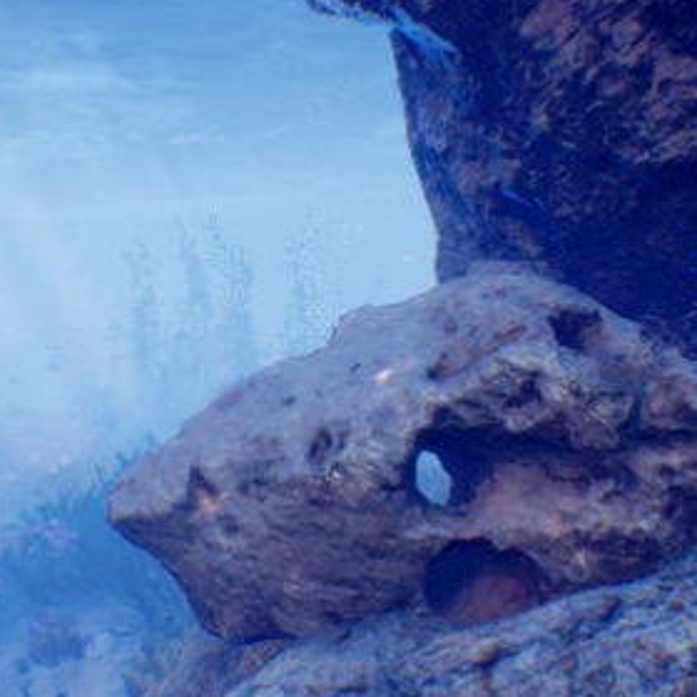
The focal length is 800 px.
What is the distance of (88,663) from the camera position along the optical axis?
10.8 m

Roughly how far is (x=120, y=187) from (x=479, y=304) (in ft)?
159

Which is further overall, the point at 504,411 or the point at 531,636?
the point at 504,411

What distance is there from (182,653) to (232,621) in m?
0.95

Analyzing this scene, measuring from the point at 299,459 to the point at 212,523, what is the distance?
0.86m

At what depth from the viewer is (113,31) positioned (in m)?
20.6

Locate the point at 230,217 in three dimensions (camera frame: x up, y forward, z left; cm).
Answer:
(1232, 7315, 1127)

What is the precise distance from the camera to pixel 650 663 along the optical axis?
12.3ft

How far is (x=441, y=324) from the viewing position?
17.4 ft

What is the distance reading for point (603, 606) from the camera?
4.12 metres

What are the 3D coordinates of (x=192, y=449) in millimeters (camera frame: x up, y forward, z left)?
(-697, 5566, 1111)

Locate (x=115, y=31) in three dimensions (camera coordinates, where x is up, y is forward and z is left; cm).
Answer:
(861, 2064, 634)

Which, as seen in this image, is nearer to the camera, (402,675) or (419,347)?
(402,675)

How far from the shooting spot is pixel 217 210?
217 ft

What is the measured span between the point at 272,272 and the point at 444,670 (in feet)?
215

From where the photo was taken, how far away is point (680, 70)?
12.6ft

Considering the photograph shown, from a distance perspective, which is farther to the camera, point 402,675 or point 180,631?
point 180,631

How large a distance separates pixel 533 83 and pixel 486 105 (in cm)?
42

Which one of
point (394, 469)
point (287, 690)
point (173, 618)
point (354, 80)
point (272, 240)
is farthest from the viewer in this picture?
point (272, 240)

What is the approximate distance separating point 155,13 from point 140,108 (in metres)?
10.2

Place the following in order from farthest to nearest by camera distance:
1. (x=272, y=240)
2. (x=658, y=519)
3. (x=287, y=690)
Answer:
(x=272, y=240) > (x=658, y=519) > (x=287, y=690)

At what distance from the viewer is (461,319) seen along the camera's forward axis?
17.0 ft

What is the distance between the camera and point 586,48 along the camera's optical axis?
4.16 m
